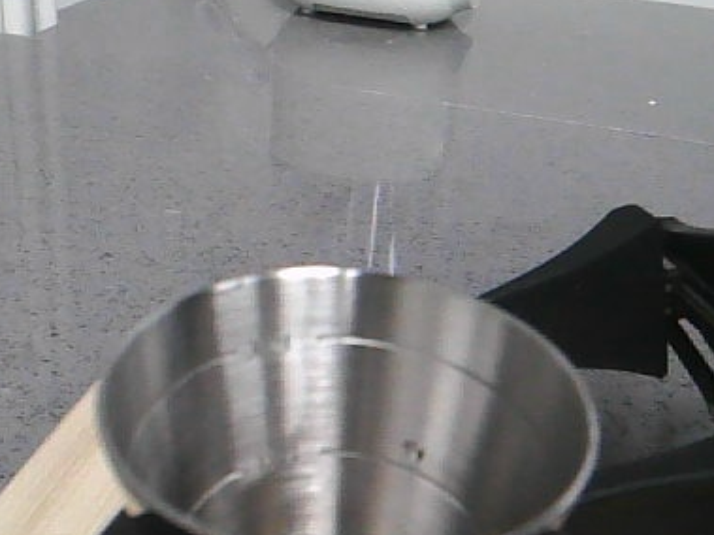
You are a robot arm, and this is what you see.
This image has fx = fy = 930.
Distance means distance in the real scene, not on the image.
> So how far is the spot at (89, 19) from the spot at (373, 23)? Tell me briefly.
About 288 mm, straight-line.
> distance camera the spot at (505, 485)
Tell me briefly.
Maybe 104 mm.
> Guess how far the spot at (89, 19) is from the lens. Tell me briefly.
855 mm.
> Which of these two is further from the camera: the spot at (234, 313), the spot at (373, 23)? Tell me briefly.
I think the spot at (373, 23).
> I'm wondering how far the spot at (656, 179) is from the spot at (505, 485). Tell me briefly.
My estimate is 571 mm.
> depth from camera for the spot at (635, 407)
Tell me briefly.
I'd estimate 389 mm.
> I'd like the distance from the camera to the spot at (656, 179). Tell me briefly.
637 mm from the camera.
